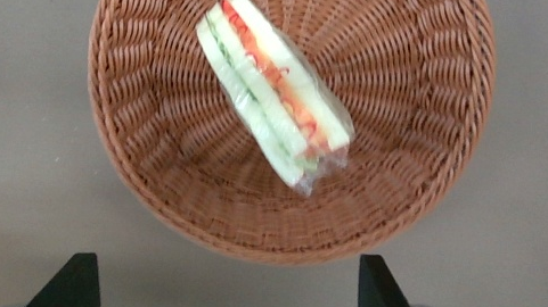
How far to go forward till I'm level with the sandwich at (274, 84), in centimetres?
12.4
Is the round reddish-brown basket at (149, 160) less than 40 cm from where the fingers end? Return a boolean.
True
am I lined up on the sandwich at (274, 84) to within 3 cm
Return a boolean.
False
